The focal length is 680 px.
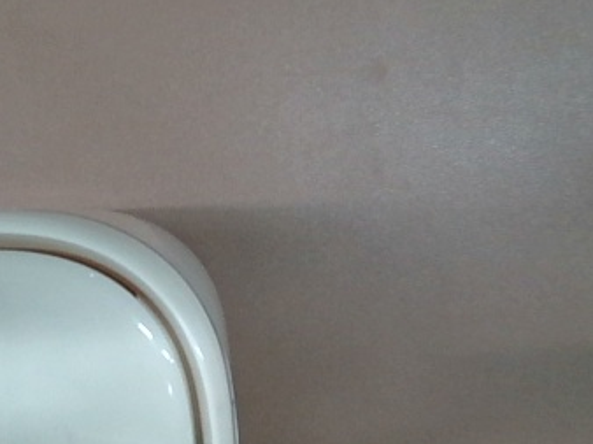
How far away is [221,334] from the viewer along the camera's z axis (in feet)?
0.54

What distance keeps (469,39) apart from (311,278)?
11.8cm

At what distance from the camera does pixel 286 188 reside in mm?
289

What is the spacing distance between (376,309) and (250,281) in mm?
56

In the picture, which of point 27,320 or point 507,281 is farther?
point 507,281

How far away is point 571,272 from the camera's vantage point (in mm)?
302

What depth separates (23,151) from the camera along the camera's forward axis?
27.8 cm

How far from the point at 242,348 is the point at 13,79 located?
0.493 feet

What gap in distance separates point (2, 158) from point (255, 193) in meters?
0.11

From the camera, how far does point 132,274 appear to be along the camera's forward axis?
153 mm

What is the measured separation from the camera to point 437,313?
0.30 meters

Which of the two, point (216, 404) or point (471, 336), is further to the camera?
point (471, 336)

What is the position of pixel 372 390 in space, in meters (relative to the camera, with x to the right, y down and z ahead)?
(0.033, 0.074, 0.297)

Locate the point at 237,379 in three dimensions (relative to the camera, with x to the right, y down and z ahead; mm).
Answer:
(-26, 69, 291)

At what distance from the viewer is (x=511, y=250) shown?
29.9 centimetres

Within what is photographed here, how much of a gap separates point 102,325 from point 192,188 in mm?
140

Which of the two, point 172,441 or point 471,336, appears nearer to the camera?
point 172,441

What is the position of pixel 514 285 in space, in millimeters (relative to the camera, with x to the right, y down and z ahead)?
(92, 28, 300)

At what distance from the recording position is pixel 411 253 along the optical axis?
0.968ft

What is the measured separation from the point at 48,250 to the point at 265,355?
15.7cm

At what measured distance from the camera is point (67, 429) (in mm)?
154
